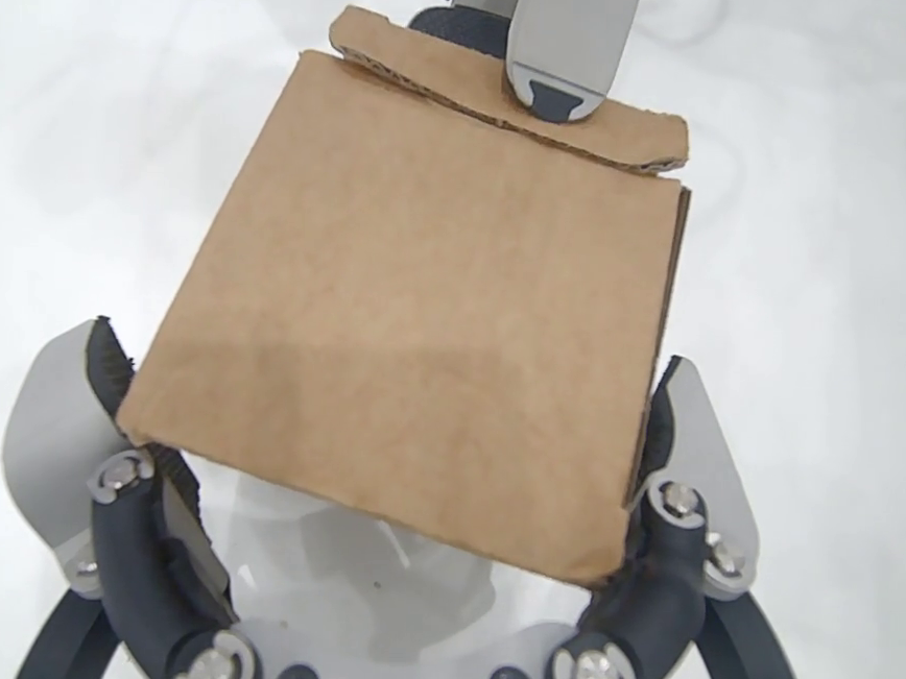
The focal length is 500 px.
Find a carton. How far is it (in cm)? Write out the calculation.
Position in the image: (419, 300)
Edge pixels: (205, 238), (648, 386)
Apparent size = √((648 − 205)² + (386 − 238)²) = 467 px
Physical size ≈ 8.4 cm
Depth = focal length × physical size / apparent size = 500 × 8.4 / 467 = 9.0 cm
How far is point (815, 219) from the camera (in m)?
0.200
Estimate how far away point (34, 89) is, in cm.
18.1
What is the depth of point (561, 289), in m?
0.092
